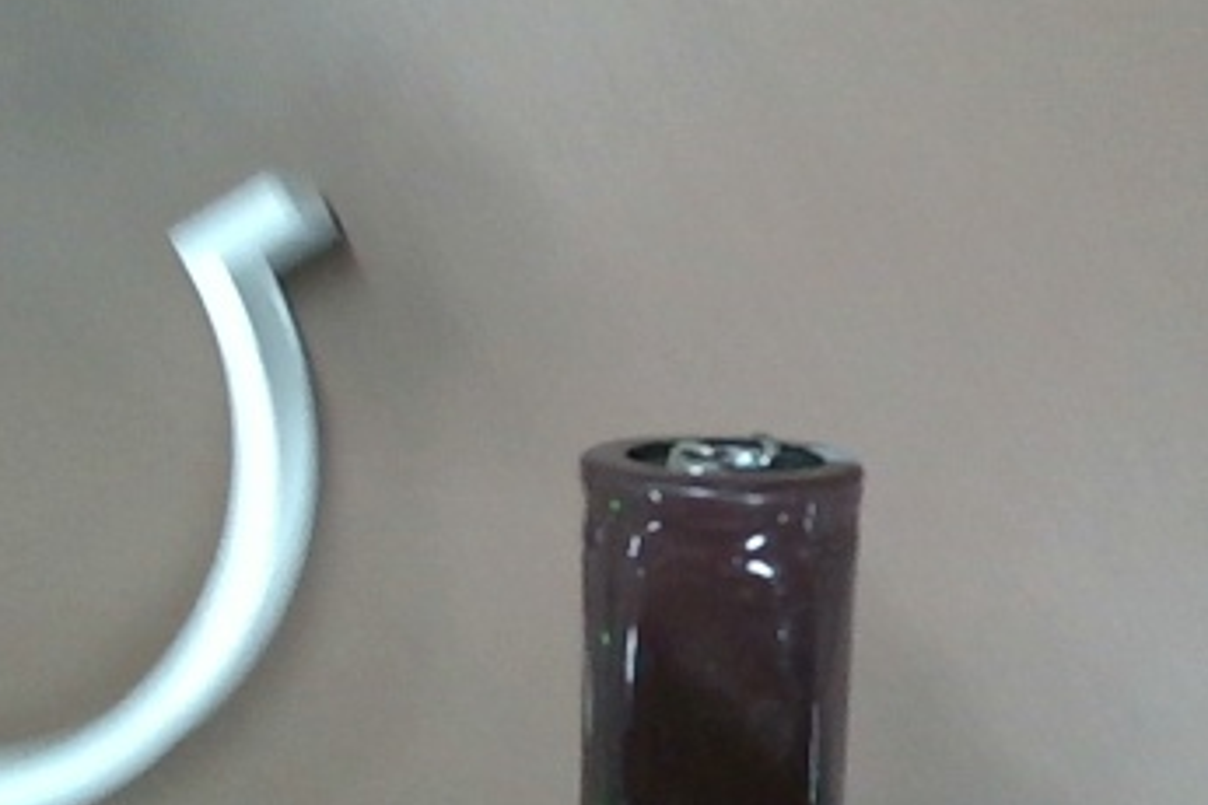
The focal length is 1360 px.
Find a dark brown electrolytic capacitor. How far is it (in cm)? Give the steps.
Location: (723, 736)
Edge pixels: (583, 740), (846, 743)
Apparent span = √((846 − 583)² + (743 − 740)²) = 263 px
Real span ≈ 2.8 cm
Distance = focal length × real span ÷ apparent span = 1360 × 2.8 ÷ 263 = 14.5 cm
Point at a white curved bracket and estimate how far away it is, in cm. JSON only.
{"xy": [145, 722], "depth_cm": 28.5}
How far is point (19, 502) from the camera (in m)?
0.303
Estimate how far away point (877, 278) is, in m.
0.305
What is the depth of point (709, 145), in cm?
30.1
